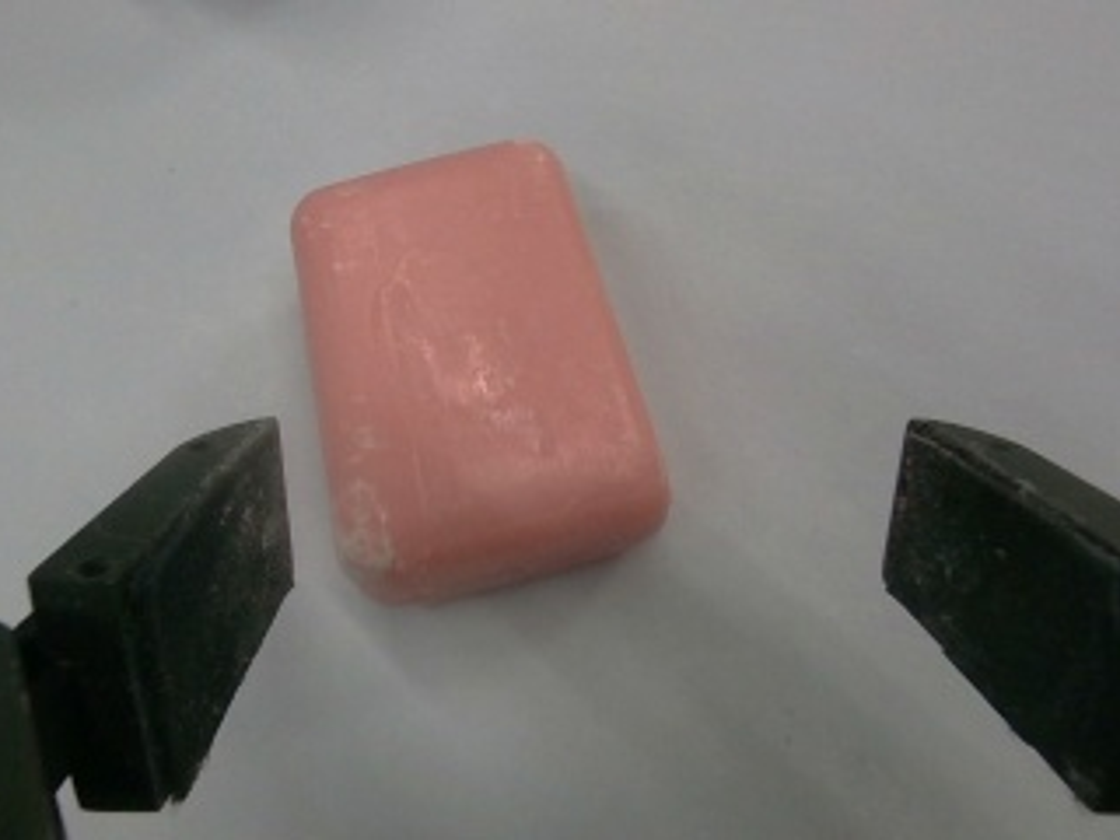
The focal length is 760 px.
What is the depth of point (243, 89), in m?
0.188
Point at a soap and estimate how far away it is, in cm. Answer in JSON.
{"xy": [488, 439], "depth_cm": 11.6}
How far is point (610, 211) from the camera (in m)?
0.164
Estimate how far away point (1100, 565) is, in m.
0.065
